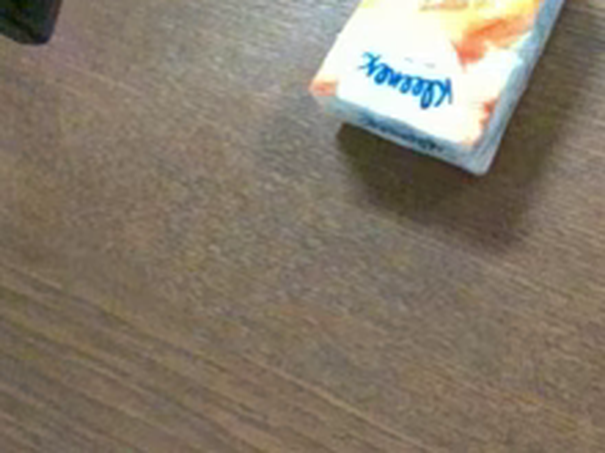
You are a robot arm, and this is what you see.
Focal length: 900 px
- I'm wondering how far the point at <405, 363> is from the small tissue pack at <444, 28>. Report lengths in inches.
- 3.7 inches
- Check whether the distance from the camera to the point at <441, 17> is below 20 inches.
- yes
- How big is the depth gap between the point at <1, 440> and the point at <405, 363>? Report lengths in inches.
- 1.6 inches
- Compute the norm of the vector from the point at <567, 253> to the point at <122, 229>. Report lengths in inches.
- 5.5 inches
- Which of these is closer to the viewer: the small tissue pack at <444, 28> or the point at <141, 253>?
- the small tissue pack at <444, 28>
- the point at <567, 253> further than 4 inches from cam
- yes
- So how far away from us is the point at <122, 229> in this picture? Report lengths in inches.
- 11.8 inches
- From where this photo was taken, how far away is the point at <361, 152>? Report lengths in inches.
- 10.9 inches
